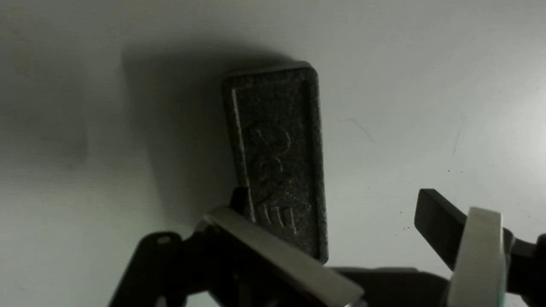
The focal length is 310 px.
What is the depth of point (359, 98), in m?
0.190
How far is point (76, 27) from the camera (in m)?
0.163
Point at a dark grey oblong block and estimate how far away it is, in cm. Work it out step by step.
Location: (270, 95)
Endpoints: (236, 167), (322, 161)
Size in the image = √((322 - 236)² + (167 - 161)²) = 86 px
Real size ≈ 4.6 cm
Distance = focal length × real size / size in the image = 310 × 4.6 / 86 = 16.6 cm
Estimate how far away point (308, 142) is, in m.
0.164
